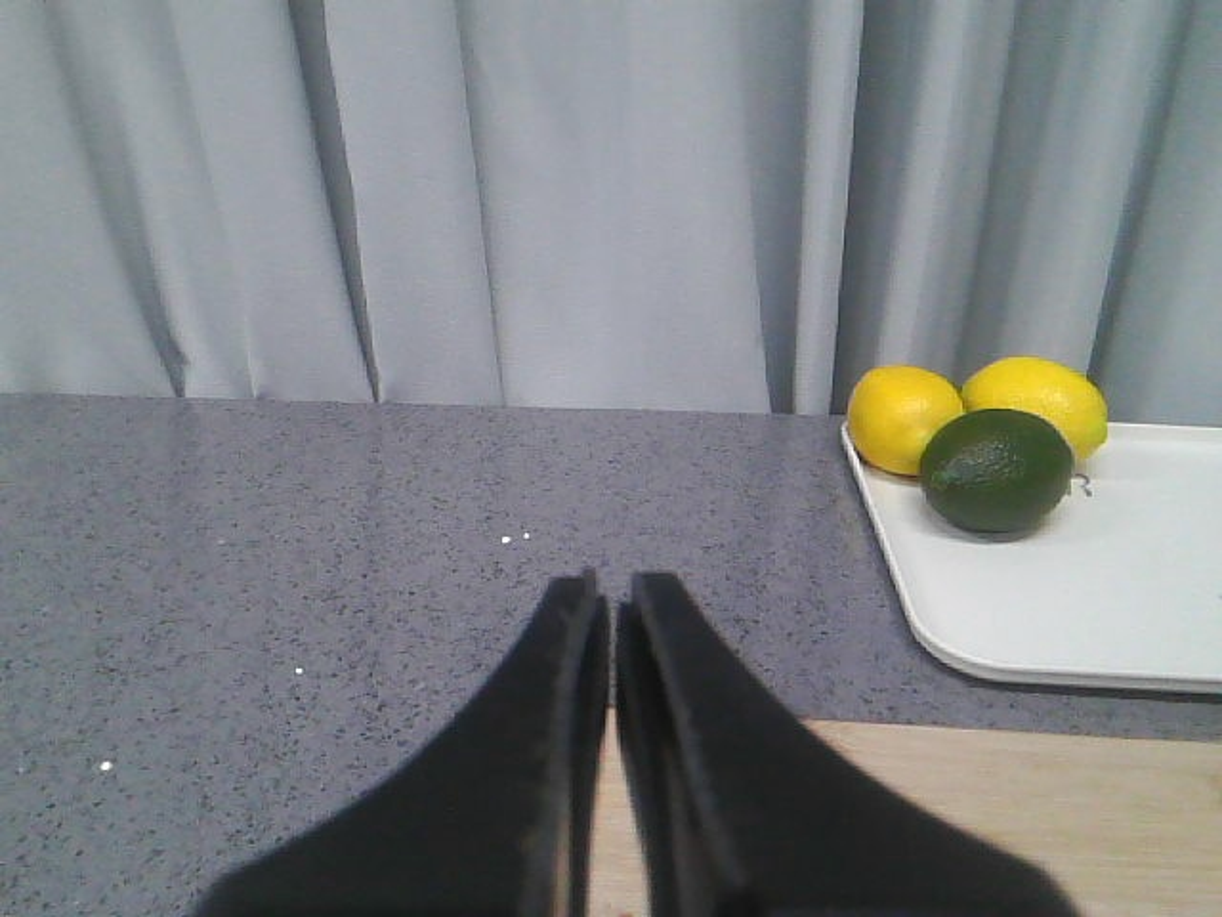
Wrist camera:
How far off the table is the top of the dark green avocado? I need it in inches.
2.6
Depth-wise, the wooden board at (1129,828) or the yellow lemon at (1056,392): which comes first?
wooden board
